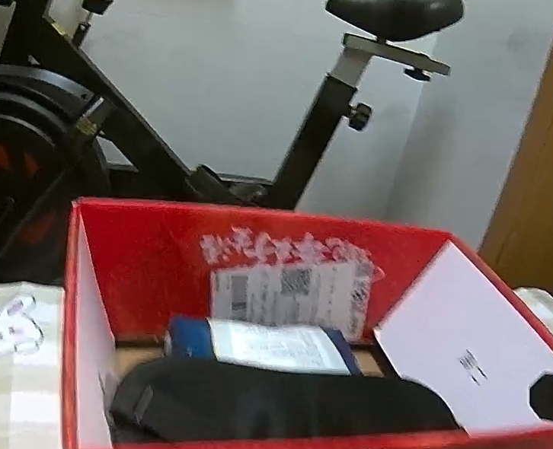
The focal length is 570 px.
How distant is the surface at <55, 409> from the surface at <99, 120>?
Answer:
76.2 centimetres
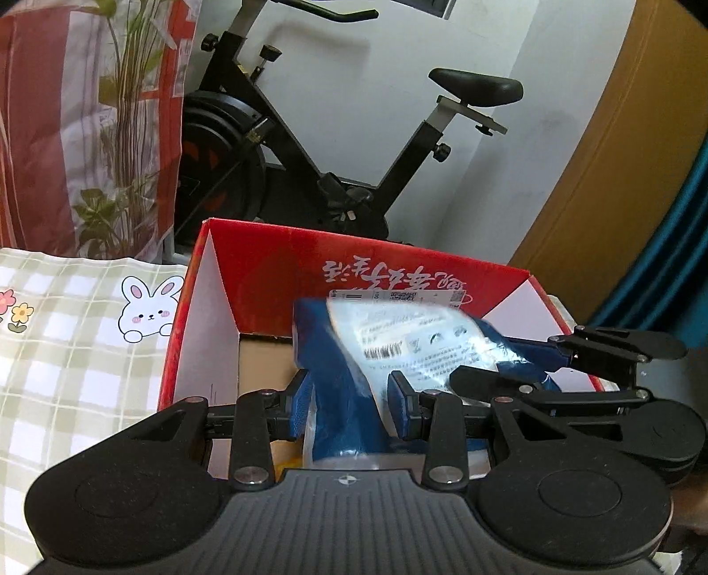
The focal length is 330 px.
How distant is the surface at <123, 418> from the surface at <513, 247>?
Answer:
84.3 centimetres
